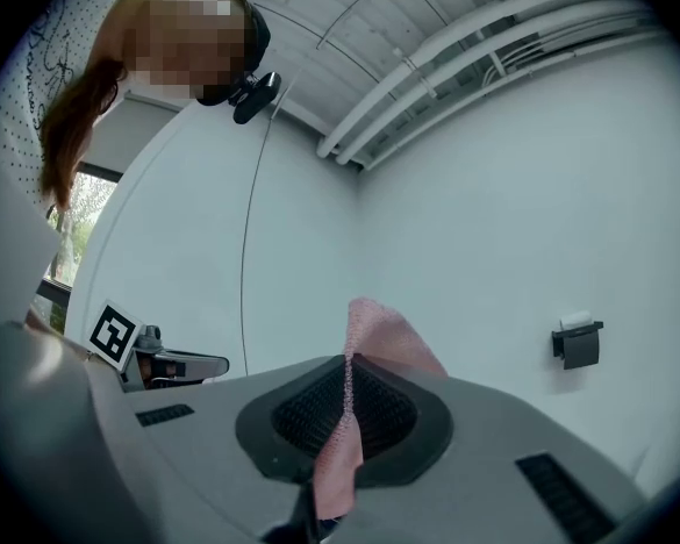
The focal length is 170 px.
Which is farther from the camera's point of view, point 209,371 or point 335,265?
point 335,265

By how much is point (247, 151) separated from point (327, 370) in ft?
4.331

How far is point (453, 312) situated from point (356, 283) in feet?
2.261

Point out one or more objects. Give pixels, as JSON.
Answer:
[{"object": "pink cloth", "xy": [383, 335]}]

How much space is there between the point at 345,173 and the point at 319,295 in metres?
1.188

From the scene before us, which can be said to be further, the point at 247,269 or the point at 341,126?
the point at 341,126

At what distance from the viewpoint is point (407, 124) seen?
49.65 inches

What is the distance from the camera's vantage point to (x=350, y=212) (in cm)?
142.9

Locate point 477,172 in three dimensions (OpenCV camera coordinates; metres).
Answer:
(0.754, -0.551, 0.737)

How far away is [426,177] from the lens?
1012 mm

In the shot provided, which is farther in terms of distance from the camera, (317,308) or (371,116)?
(371,116)

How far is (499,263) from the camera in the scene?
0.610m

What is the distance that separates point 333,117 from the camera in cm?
128.3

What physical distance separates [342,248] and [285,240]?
0.434 m

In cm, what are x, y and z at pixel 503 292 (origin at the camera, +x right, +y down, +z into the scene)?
(68.9, 8.9, 57.3)

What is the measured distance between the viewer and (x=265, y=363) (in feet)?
2.445

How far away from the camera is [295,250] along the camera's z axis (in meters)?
1.013

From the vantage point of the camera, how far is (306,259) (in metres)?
1.045
